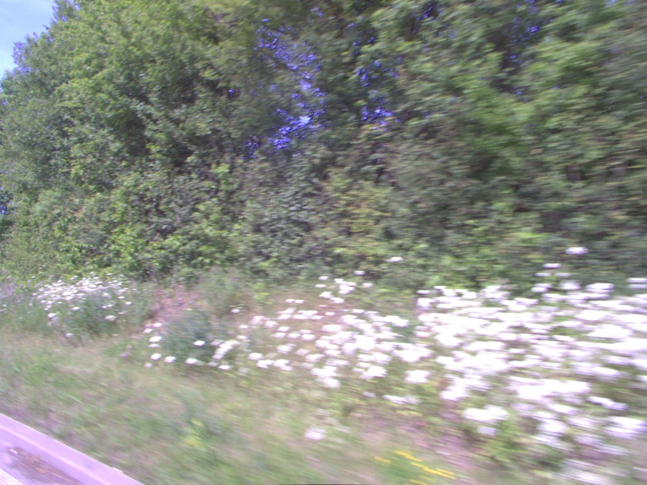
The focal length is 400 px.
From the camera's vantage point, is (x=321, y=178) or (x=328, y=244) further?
(x=321, y=178)

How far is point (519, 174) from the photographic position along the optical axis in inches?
204

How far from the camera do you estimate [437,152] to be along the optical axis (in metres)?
5.79

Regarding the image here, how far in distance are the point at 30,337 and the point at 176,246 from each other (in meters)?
3.19

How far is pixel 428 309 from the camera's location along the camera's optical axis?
4.52m

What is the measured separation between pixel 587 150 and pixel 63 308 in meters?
9.68

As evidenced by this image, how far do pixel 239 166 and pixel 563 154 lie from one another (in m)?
6.38

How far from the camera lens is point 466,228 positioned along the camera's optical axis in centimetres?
546

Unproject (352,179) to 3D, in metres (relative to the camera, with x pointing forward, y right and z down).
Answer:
(6.90, 0.50, -1.05)

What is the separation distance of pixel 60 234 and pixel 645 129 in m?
13.8

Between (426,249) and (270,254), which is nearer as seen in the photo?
(426,249)

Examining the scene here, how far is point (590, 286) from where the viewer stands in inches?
174

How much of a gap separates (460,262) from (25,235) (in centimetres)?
1773

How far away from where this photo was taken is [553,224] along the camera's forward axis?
4.79 m

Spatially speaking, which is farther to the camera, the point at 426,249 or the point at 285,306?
the point at 285,306

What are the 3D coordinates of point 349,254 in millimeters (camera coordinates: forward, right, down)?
(6332, 411, 188)

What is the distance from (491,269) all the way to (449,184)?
48.2 inches

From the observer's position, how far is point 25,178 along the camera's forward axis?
16776mm

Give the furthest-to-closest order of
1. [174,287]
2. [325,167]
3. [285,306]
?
[174,287]
[325,167]
[285,306]

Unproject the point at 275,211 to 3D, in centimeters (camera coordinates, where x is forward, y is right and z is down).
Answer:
(758, -92, -57)

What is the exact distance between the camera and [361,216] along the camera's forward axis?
6492 mm

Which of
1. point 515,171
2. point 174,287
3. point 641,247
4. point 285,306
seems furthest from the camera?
point 174,287

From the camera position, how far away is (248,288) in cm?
741
